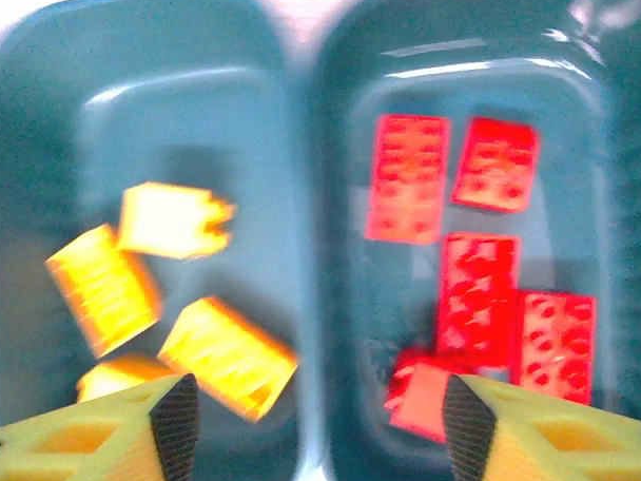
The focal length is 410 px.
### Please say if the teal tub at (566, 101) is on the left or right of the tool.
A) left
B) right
B

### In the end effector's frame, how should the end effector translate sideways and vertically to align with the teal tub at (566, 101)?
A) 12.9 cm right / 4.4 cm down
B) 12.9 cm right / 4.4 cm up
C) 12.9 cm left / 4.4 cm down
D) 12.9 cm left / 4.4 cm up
B

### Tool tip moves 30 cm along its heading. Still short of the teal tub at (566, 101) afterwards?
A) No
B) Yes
A

